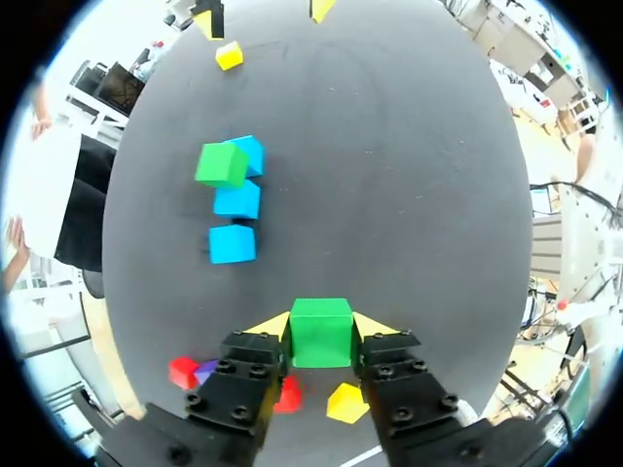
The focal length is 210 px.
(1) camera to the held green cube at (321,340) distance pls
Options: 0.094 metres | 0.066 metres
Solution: 0.094 metres
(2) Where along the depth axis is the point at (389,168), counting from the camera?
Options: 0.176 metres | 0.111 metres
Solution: 0.176 metres
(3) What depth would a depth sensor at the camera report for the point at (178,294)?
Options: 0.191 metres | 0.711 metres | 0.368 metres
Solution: 0.191 metres
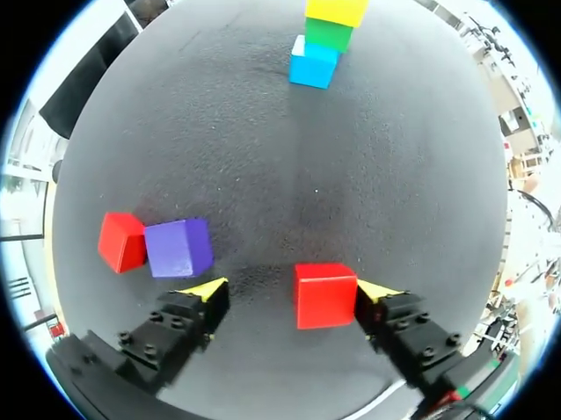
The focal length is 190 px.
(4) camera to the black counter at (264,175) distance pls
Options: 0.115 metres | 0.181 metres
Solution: 0.115 metres
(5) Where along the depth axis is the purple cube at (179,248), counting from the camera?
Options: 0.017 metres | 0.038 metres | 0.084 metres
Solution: 0.084 metres
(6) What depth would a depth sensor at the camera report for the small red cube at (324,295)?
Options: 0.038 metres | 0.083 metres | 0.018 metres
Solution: 0.083 metres
